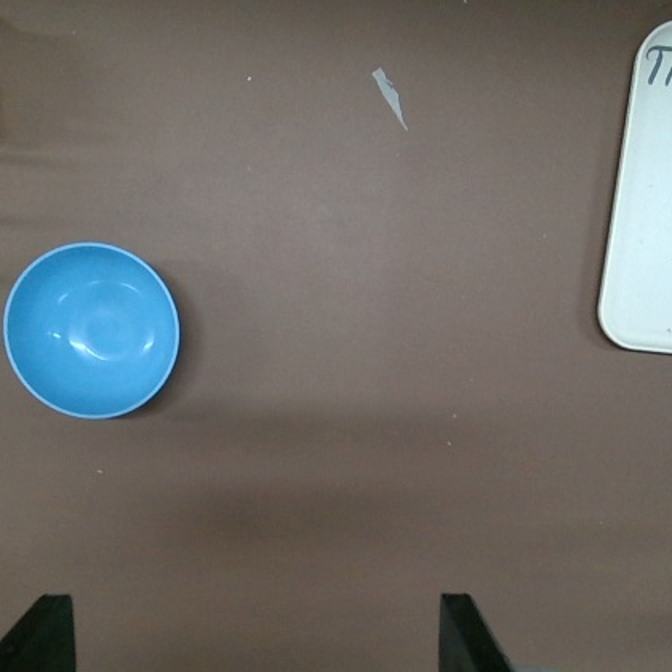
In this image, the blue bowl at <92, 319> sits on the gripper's left.
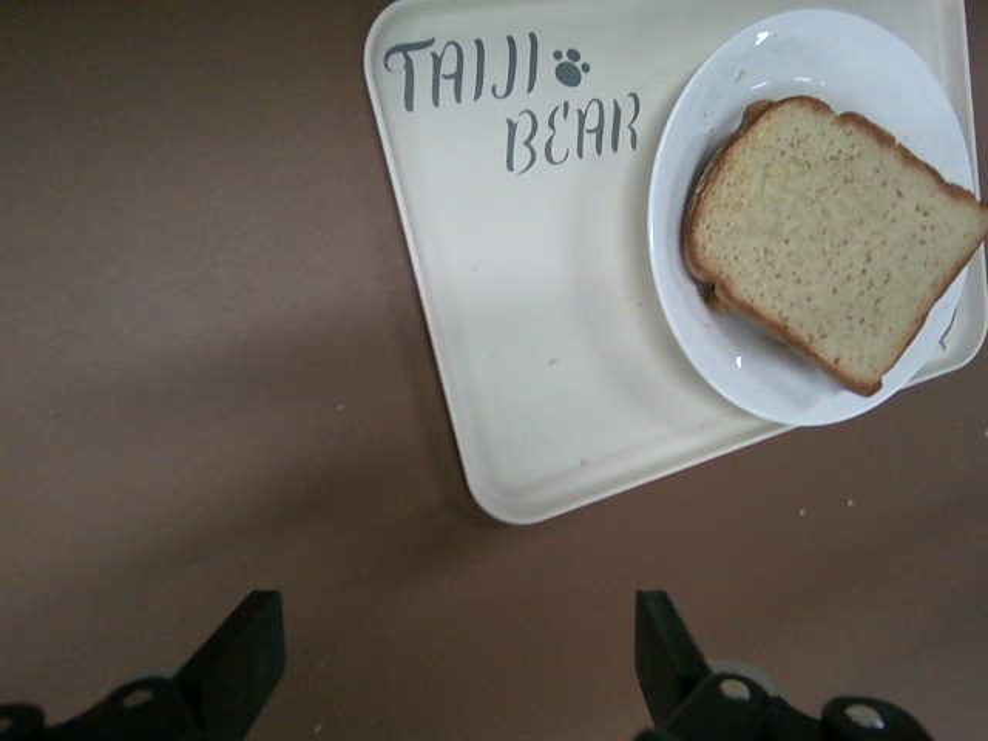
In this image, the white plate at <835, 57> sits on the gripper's right.
